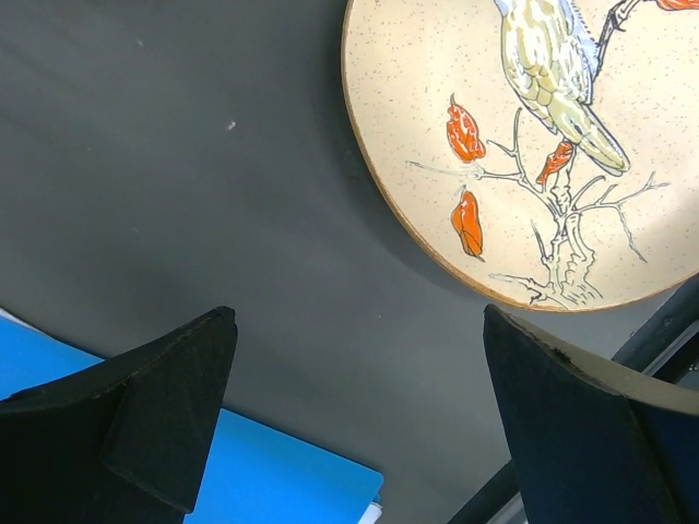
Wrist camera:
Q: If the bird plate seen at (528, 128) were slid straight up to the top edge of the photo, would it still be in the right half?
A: Yes
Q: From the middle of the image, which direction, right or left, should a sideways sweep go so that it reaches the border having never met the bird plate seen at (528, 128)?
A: Left
